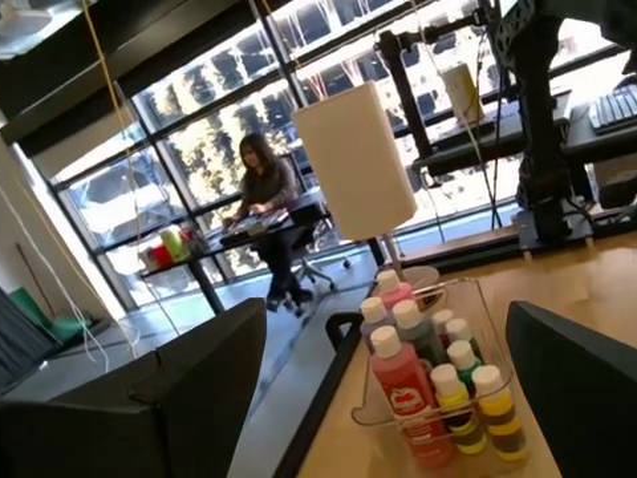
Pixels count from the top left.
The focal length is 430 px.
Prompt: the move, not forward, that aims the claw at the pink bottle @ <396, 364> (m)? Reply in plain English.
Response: Just 0.040 m to the right and 0.209 m down.

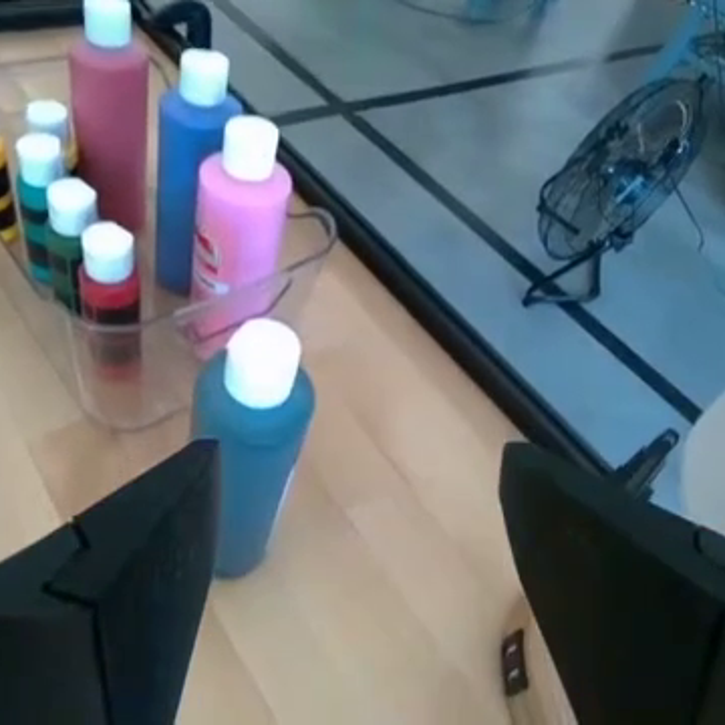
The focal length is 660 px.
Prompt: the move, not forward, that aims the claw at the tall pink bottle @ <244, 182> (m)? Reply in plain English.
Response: Just 0.043 m to the left and 0.022 m up.

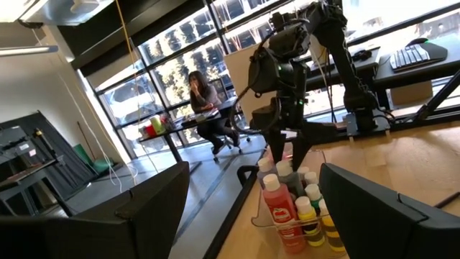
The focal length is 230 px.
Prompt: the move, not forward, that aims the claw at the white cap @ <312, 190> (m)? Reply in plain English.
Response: Just 0.148 m to the right and 0.212 m down.

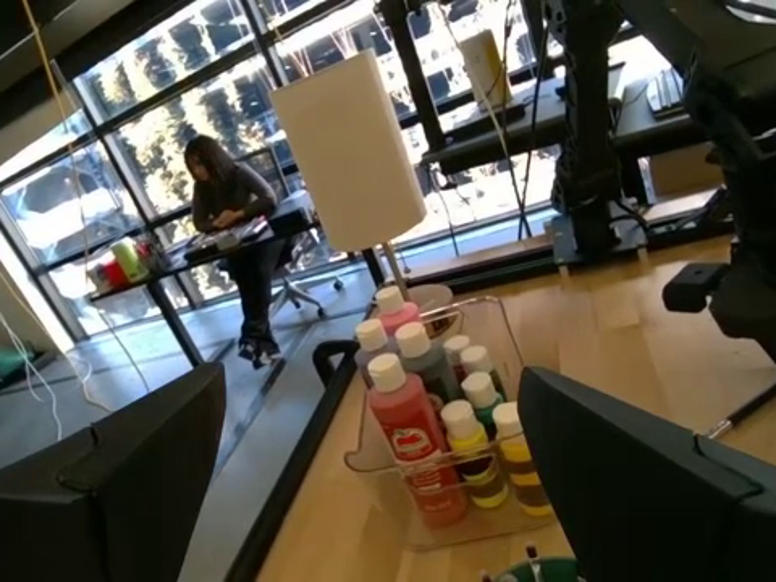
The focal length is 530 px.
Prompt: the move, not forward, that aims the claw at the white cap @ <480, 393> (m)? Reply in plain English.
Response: Just 0.130 m to the right and 0.184 m down.

